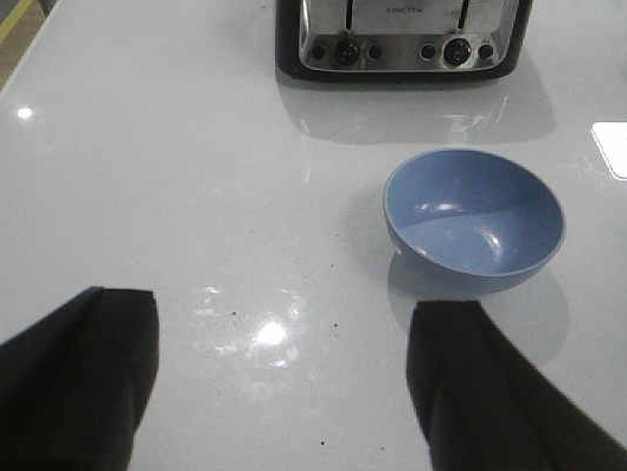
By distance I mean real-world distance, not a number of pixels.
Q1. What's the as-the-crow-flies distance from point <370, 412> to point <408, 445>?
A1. 1.2 in

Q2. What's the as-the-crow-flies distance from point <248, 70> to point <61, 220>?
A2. 11.0 in

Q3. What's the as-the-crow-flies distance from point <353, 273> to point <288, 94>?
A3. 9.9 in

